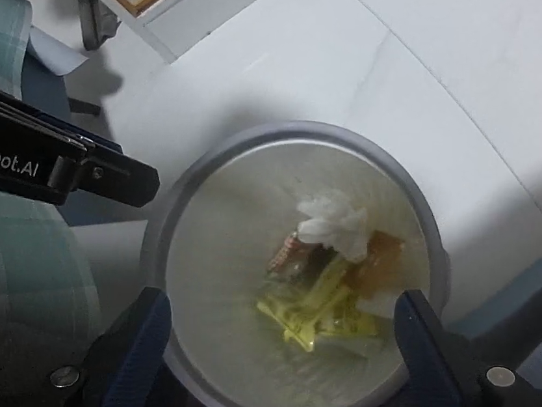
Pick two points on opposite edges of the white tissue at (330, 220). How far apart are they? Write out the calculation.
Physical span ≈ 8.2 cm
Edges: (297, 206), (368, 236)
Span in pixels = √((368 − 297)² + (236 − 206)²) = 77 px
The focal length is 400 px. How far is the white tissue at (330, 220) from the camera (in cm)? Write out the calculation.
Distance = focal length × physical span / span in pixels = 400 × 8.2 / 77 = 42.6 cm
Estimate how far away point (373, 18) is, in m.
0.56
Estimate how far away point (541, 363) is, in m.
0.10
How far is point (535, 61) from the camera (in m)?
0.48
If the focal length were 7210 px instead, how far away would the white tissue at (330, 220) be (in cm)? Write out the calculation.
Distance = focal length × physical span / span in pixels = 7210 × 8.2 / 77 = 767.8 cm
